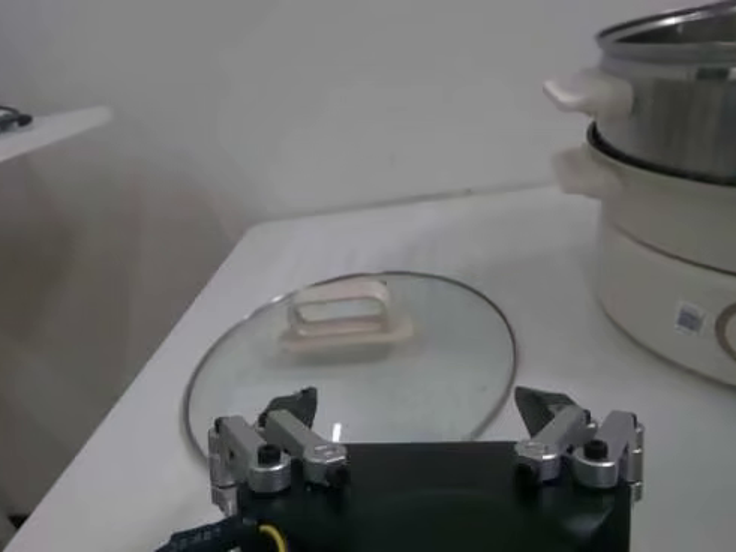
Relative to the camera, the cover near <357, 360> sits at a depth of 42.9 cm.
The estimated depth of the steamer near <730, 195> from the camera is 26.1 cm.
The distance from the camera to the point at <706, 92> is 25.3 cm.
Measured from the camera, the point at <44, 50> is 69.3 cm away.
